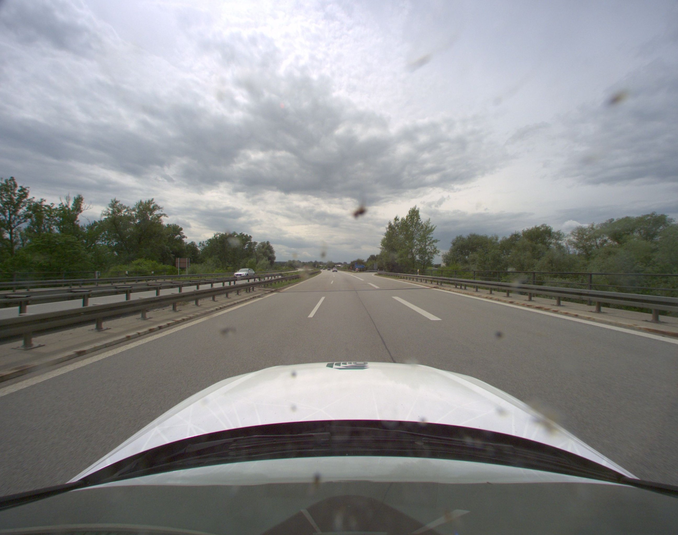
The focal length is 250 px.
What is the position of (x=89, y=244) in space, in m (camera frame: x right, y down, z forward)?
(-51.87, -4.40, 51.67)

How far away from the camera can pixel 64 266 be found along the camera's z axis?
40057 millimetres

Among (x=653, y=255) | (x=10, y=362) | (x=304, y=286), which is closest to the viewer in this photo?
(x=10, y=362)

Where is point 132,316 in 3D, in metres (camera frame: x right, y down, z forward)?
(-6.35, 1.49, 7.63)

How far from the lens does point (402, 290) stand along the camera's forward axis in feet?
55.8

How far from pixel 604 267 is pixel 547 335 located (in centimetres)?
4324

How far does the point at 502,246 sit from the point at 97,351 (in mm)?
71211

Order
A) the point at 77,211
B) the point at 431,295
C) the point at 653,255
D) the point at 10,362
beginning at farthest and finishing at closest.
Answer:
1. the point at 77,211
2. the point at 653,255
3. the point at 431,295
4. the point at 10,362

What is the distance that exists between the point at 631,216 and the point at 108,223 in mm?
102377

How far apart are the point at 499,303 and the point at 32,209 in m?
72.3

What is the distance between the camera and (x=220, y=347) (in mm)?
5165

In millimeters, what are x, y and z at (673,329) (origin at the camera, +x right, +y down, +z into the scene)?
(6952, 1322, 5350)

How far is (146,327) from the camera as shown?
6.71 m

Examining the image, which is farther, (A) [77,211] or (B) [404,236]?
(A) [77,211]

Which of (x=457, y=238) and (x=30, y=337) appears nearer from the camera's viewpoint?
(x=30, y=337)

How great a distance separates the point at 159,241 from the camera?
60.8m

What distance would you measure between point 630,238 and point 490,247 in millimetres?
23270

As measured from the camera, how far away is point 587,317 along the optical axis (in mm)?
6845

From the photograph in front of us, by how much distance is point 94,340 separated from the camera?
5425 mm

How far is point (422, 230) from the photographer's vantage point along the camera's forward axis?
38661 mm

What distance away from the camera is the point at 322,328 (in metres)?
6.70

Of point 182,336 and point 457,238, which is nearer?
point 182,336

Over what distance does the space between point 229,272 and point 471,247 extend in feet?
195
